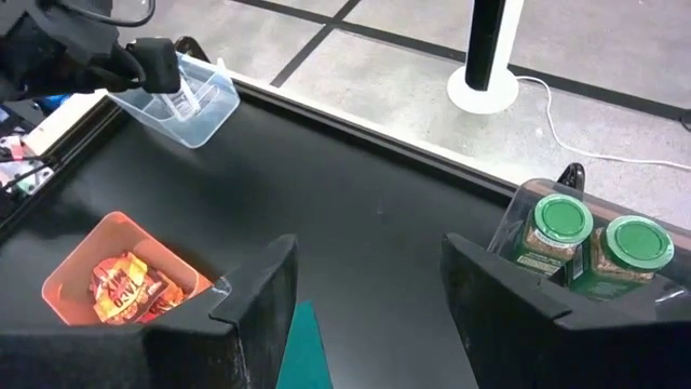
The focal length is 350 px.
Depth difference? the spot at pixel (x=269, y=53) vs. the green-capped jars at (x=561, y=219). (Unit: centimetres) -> 173.3
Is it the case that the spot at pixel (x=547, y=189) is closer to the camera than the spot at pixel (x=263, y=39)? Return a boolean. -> true
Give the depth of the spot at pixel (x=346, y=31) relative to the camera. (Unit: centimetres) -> 198.1
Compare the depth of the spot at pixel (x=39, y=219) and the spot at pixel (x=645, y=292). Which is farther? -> spot at pixel (x=39, y=219)
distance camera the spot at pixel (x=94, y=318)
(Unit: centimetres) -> 42.0
